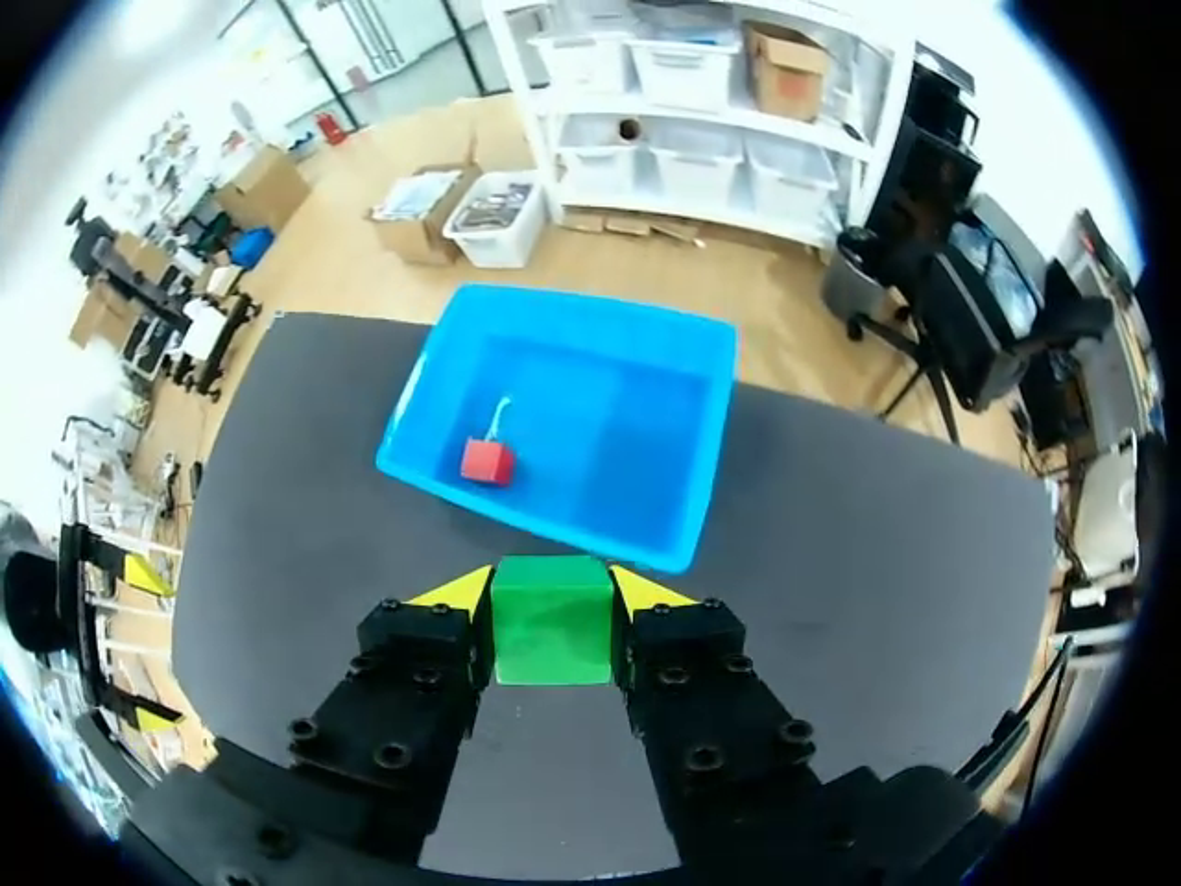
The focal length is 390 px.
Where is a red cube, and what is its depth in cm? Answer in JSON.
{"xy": [489, 460], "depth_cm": 28.4}
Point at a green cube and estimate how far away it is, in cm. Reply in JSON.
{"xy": [550, 600], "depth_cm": 9.8}
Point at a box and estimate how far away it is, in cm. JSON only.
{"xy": [272, 202], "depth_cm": 185.2}
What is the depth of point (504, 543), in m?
0.291
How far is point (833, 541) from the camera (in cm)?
24.0
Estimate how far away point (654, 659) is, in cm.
7.1
